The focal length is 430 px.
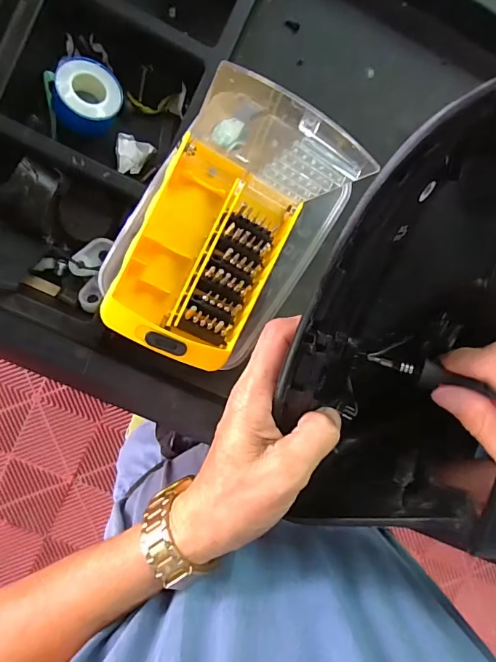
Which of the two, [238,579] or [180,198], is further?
[180,198]

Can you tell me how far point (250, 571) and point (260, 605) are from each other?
0.02m

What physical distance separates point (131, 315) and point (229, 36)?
0.752ft

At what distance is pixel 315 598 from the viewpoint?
0.25m

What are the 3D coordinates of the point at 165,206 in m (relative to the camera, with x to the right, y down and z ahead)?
(-0.055, -0.083, 0.285)

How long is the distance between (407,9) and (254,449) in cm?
37.2

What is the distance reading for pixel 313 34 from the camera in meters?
0.35

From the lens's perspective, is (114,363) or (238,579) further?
(114,363)

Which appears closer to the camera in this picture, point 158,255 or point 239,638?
point 239,638

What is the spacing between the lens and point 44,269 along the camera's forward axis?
36.3cm

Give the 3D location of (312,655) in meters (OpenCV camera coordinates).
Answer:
(0.032, 0.163, 0.219)

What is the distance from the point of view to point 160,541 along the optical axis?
0.24 meters

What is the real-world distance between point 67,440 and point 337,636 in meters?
1.25

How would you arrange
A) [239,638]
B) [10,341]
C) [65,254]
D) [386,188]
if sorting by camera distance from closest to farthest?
[386,188]
[239,638]
[10,341]
[65,254]

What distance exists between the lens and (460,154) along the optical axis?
17.0 centimetres

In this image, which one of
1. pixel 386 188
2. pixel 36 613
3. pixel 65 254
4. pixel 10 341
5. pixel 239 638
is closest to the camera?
pixel 386 188

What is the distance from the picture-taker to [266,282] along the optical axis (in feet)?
0.97

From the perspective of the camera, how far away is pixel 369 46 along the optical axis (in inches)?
13.98

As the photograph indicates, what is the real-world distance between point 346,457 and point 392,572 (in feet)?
0.27

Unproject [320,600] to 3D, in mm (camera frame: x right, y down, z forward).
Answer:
(41, 154, 249)

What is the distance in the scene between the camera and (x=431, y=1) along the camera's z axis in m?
0.34

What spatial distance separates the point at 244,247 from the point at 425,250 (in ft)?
0.36

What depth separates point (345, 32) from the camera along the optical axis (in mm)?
352
